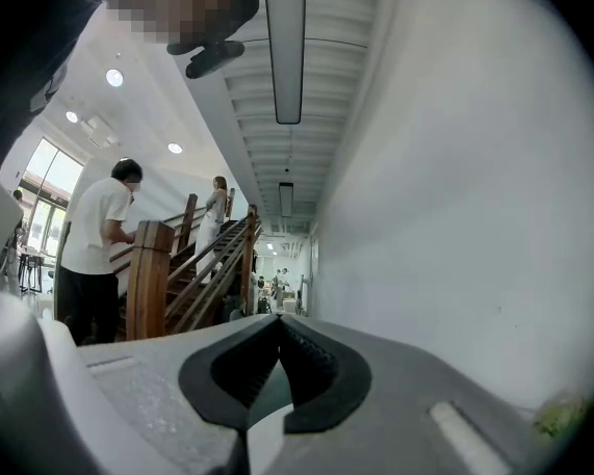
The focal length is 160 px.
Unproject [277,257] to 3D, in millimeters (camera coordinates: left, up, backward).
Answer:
(512, -516, -4002)

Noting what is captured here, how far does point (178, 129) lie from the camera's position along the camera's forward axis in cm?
166.8

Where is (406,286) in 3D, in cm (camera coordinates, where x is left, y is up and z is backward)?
(-49.7, -21.7, -62.2)

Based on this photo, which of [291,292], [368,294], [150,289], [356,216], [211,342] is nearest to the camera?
[211,342]

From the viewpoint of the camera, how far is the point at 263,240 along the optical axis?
4007mm

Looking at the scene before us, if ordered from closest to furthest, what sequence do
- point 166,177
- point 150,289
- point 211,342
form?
point 211,342, point 150,289, point 166,177

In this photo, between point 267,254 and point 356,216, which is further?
point 267,254

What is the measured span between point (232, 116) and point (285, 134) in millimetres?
617

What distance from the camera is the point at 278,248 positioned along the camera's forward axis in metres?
4.01

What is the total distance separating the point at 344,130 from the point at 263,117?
86.5 cm

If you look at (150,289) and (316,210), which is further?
(316,210)

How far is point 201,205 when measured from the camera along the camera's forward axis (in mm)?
3570

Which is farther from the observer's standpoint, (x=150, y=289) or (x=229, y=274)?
(x=229, y=274)

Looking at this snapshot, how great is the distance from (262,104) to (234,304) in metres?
2.35

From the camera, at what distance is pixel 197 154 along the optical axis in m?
2.36

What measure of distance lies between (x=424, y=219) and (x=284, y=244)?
11.781 ft

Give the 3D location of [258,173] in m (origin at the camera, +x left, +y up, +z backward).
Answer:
(0.594, 1.025, -2.305)

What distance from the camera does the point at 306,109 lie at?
1279mm

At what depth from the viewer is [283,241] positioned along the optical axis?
4.01 metres

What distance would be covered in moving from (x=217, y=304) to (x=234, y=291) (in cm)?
61.1

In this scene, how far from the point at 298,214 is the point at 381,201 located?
2764 millimetres

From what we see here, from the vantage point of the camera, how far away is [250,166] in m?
2.07

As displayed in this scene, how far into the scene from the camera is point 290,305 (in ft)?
13.01
